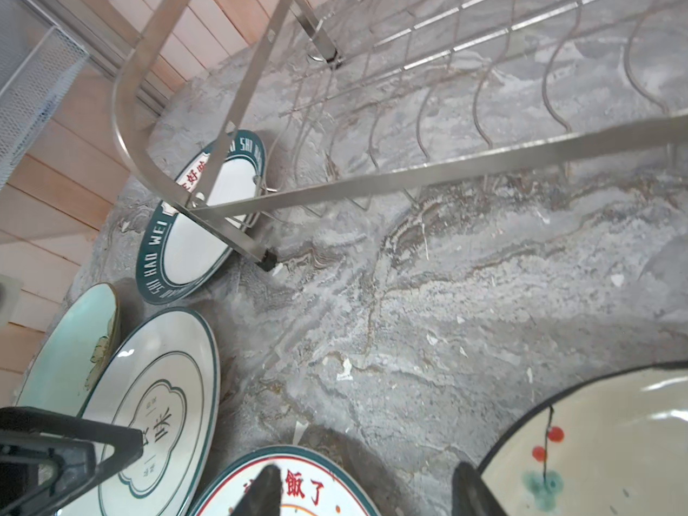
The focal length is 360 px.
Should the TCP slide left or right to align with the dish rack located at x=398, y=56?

right

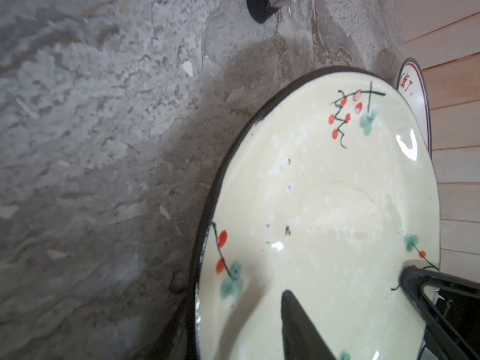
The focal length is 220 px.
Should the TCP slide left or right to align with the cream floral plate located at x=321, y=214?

right

